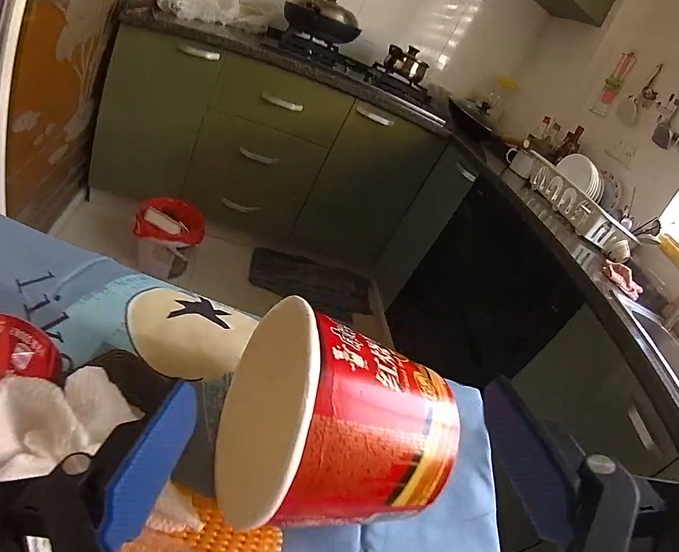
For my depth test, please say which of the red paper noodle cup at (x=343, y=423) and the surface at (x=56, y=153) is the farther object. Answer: The surface at (x=56, y=153)
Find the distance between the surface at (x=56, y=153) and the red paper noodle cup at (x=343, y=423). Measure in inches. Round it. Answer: 49 in
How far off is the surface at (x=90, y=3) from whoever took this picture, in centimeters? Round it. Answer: 72 cm
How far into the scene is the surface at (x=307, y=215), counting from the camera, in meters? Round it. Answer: 1.52 m
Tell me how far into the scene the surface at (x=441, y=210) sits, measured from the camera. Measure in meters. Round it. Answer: 1.34 m
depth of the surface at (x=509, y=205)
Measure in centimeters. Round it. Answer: 102 cm
